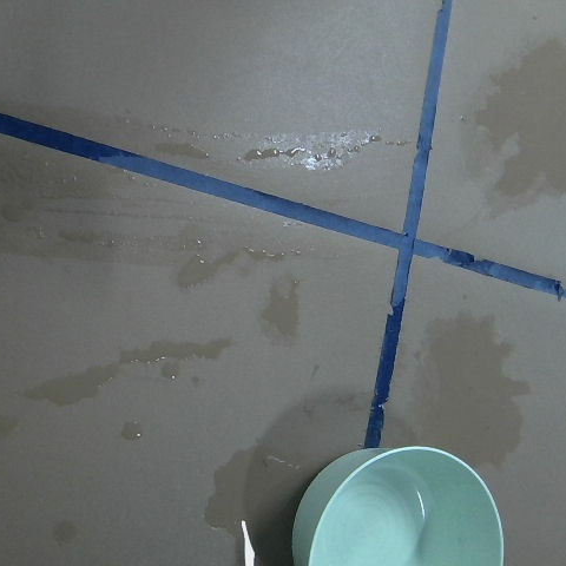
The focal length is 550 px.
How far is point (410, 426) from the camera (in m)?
0.339
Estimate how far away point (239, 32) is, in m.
0.317
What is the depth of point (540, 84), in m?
0.379
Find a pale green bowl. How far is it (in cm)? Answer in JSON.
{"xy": [410, 506], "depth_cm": 32.8}
